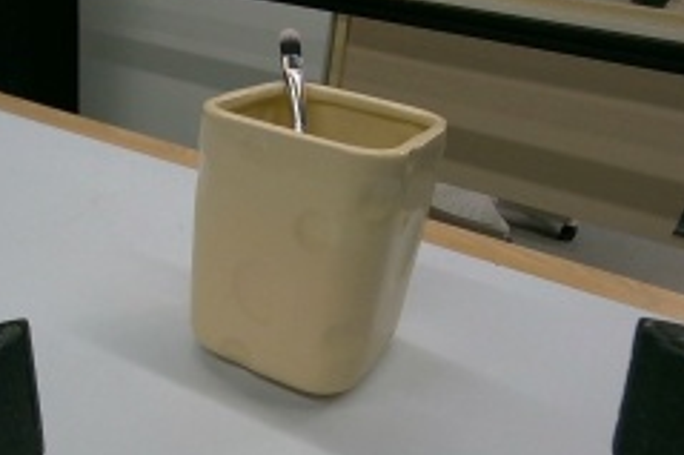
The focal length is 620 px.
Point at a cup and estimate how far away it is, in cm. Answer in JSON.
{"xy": [310, 198], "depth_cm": 21.4}
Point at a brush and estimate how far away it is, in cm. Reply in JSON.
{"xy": [290, 38], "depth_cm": 27.3}
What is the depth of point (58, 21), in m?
1.597
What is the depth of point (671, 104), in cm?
115.5
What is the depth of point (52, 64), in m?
1.642
